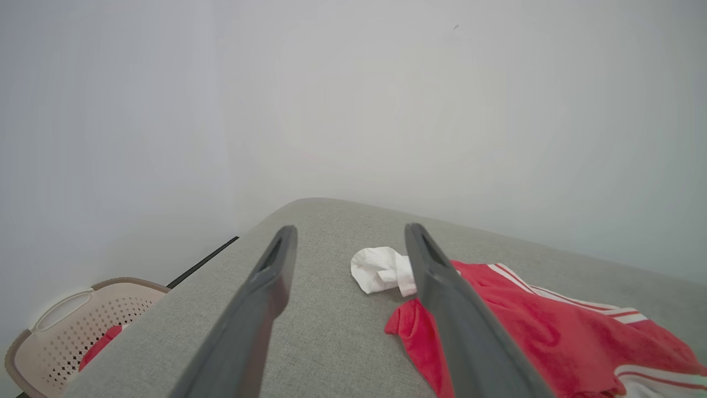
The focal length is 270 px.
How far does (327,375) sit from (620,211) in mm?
548

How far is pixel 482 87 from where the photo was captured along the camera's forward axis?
0.464 metres

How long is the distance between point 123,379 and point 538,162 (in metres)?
0.620

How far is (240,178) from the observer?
29.31 inches

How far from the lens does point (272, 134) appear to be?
2.138ft

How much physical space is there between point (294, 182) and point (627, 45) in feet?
2.174

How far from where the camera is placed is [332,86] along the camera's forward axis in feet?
1.835

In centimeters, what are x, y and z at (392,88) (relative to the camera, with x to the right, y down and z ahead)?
(7.7, -19.7, 52.5)

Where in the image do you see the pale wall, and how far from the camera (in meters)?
(386, 110), 0.542 meters

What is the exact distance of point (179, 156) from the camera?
62.3 cm

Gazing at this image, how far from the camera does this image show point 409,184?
1.886 feet

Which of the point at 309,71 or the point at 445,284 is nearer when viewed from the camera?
the point at 445,284

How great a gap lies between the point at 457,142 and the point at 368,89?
0.203 metres

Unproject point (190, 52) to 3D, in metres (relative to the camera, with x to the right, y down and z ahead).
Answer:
(-0.356, -0.303, 0.583)

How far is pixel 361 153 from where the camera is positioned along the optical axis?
0.594 m

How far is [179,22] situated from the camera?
1.793ft

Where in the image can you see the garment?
(530,331)

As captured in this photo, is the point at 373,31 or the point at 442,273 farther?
the point at 373,31

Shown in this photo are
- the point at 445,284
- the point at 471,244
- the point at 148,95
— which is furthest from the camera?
the point at 148,95
